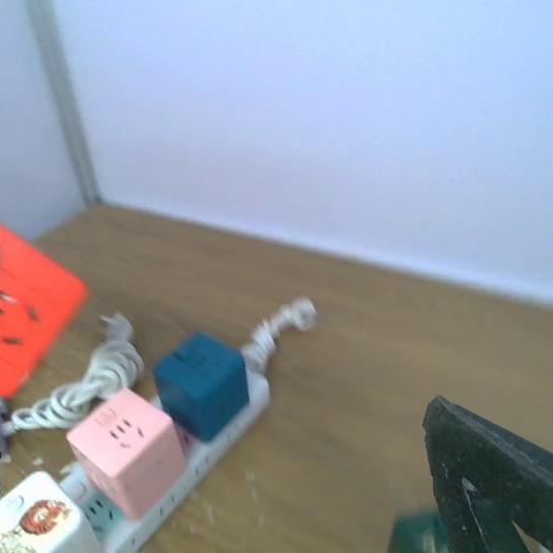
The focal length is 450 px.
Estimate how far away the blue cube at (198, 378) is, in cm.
38.4
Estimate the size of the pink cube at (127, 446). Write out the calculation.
True size ≈ 8.2 cm
Endpoints: (92, 411), (168, 487)
Size in pixels = sqrt((168 - 92)^2 + (487 - 411)^2) = 107 px
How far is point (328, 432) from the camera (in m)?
0.409
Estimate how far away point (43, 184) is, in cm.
84.4
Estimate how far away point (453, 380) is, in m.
0.440
